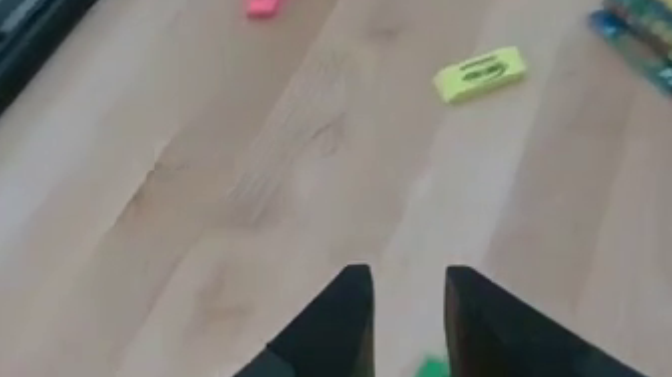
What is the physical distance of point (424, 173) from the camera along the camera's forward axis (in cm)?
34.0

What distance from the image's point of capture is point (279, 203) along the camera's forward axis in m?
0.342

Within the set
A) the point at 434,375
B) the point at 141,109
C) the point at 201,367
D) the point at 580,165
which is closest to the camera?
the point at 434,375

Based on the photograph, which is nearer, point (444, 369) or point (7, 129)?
point (444, 369)

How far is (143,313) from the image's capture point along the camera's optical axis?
12.60 inches

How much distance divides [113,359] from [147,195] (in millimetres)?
90

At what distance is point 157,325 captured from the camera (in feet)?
1.036

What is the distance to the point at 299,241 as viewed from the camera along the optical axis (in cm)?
32.9

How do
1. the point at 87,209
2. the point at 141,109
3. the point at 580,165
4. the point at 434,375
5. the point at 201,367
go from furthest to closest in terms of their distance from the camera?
the point at 141,109
the point at 87,209
the point at 580,165
the point at 201,367
the point at 434,375

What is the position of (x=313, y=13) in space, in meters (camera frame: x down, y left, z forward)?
(-0.111, 0.014, 0.412)

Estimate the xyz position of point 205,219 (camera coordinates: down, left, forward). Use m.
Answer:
(0.016, 0.068, 0.343)

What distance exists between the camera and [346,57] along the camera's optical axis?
1.276ft

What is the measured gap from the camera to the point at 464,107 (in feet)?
1.179

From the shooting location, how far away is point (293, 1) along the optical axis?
0.419m

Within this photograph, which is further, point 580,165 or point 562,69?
point 562,69

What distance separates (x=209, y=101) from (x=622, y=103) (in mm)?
233

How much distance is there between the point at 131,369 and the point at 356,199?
0.447ft

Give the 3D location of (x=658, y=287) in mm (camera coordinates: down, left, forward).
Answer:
(45, -148, 293)

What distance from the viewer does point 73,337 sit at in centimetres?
31.8

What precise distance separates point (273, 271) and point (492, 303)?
24.1 centimetres

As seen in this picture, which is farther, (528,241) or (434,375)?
(528,241)

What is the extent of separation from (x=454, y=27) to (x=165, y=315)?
9.19 inches

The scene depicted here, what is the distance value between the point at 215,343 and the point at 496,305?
24.0 cm
